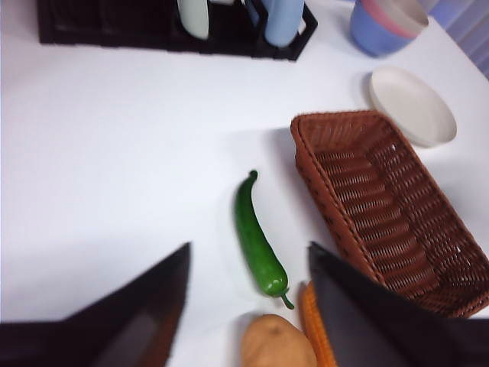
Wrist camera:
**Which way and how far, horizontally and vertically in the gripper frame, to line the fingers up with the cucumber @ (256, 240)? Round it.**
You'd move 1cm right and 11cm down.

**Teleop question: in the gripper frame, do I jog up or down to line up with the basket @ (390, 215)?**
Go down.

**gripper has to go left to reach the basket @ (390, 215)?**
no

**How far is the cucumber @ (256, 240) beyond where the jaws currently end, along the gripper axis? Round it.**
Close to 21cm.

